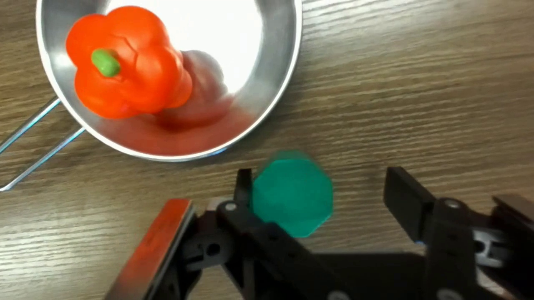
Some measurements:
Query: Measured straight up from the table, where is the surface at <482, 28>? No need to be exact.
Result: 0in
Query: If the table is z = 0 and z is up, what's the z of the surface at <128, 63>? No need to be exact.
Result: 3in
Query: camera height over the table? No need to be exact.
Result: 8in
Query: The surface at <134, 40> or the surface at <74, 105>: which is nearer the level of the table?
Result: the surface at <74, 105>
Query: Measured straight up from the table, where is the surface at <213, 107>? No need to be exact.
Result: 0in
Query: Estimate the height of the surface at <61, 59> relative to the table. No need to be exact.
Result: 1in
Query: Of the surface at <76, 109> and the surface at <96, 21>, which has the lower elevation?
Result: the surface at <76, 109>
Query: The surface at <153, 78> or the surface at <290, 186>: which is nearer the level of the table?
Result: the surface at <290, 186>
